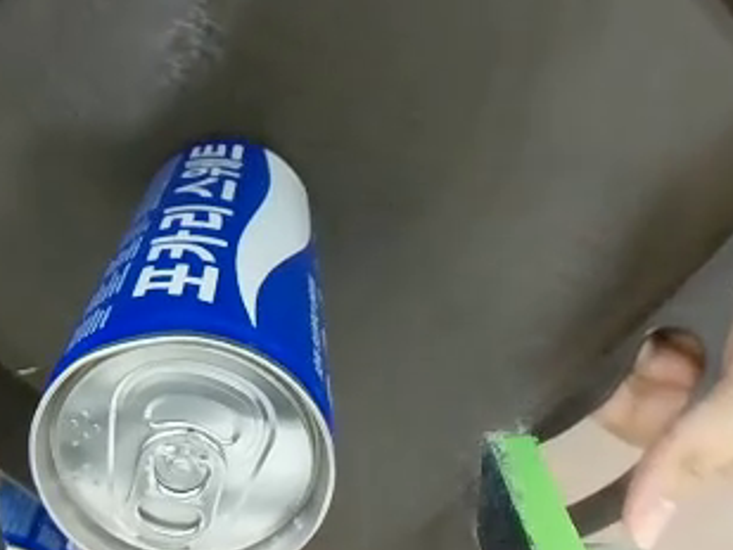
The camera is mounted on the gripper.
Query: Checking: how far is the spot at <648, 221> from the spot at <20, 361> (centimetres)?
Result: 22.7 centimetres.
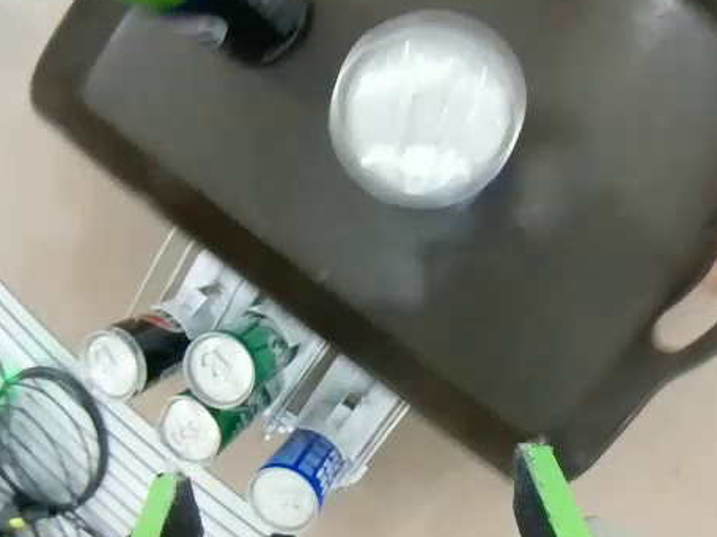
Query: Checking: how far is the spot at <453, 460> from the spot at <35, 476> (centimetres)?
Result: 68.4 centimetres.
